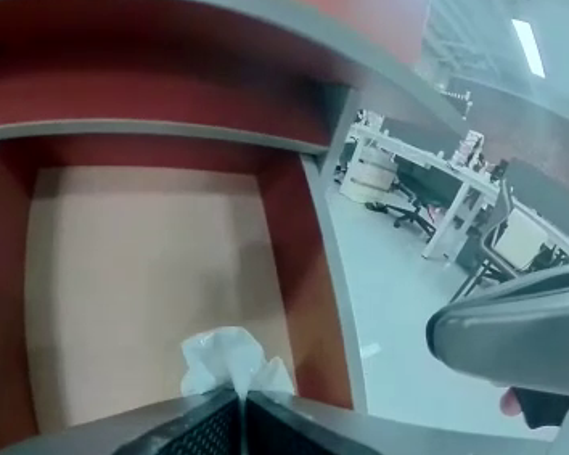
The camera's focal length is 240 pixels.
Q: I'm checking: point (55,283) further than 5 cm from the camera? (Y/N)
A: Y
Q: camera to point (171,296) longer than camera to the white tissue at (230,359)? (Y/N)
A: Y
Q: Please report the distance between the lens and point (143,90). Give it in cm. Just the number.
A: 9.5
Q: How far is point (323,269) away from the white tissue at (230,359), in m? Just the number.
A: 0.077
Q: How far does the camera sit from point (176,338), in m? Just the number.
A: 0.126
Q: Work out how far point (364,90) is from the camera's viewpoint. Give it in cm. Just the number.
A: 14.0
